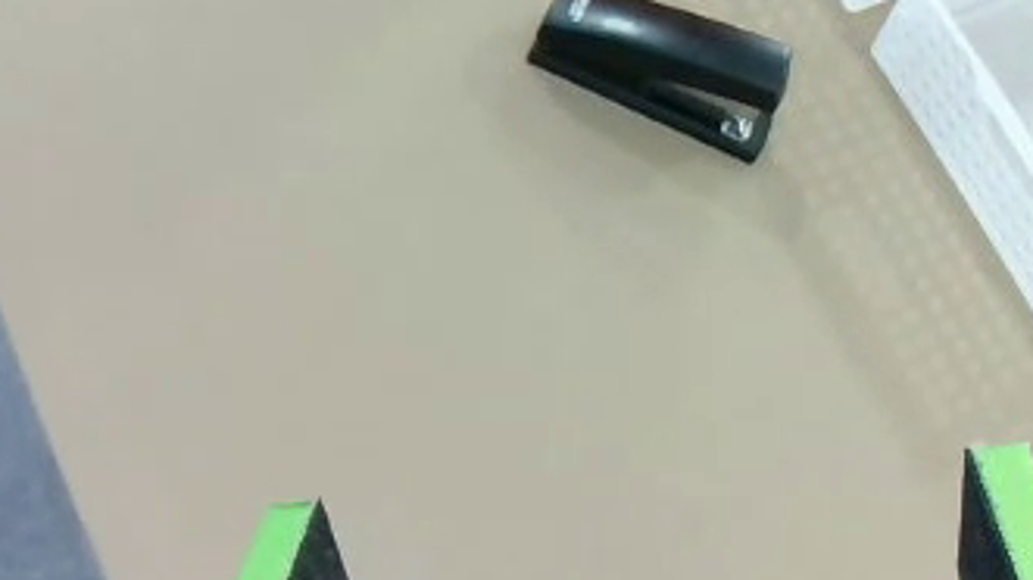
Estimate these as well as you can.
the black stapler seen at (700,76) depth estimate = 496 millimetres
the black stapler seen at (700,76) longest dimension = 110 millimetres
